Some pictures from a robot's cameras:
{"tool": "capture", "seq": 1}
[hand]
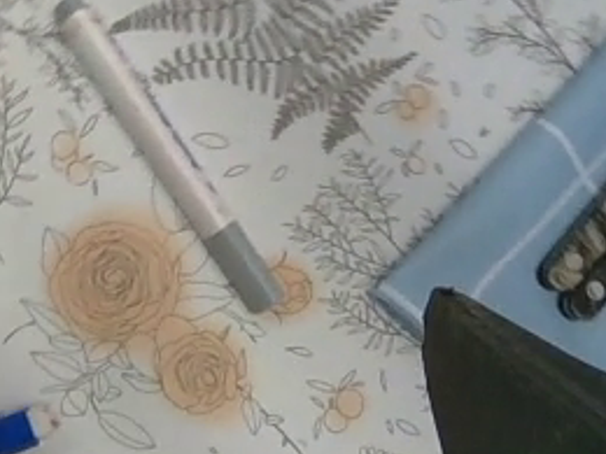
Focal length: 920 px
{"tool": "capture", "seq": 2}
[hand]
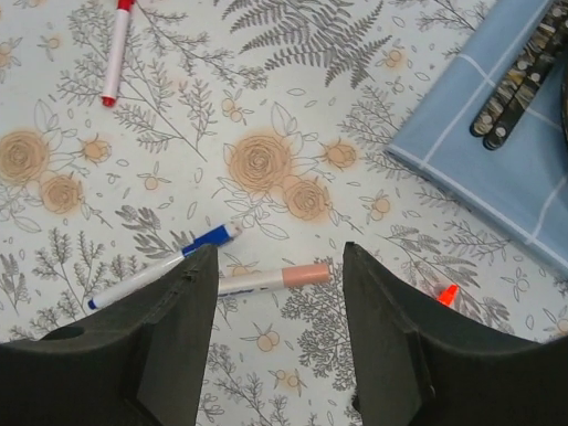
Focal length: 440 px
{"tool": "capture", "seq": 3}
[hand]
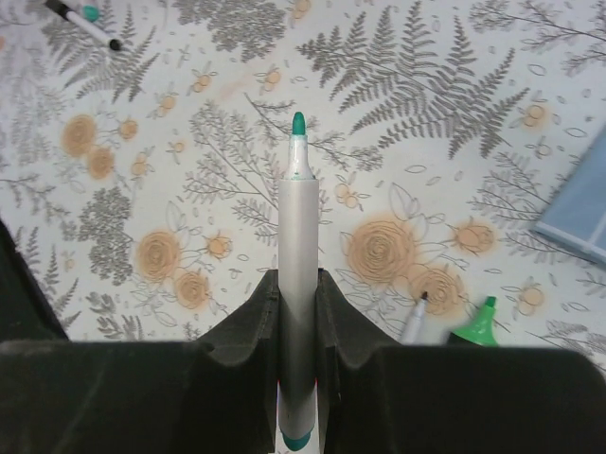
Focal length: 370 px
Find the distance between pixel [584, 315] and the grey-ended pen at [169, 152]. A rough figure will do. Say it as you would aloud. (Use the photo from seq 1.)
Fifteen centimetres

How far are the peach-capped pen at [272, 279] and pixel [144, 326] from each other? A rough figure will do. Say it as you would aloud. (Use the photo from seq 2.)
Twenty centimetres

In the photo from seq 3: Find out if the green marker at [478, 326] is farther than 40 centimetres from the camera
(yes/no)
No

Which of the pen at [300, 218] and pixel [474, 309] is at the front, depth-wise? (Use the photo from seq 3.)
The pen at [300, 218]

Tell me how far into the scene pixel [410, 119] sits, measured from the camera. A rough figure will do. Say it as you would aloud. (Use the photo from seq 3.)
Twenty-four centimetres

